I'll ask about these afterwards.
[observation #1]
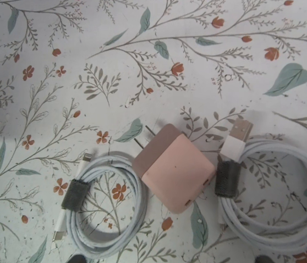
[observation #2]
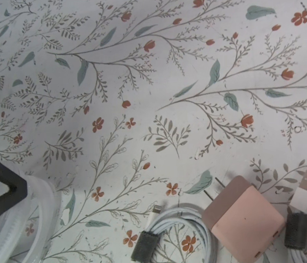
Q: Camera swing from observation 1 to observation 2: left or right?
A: Left
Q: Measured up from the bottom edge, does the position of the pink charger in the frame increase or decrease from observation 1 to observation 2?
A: Decrease
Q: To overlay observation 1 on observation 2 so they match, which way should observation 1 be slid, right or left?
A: Right
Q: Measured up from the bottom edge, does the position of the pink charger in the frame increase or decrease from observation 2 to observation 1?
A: Increase
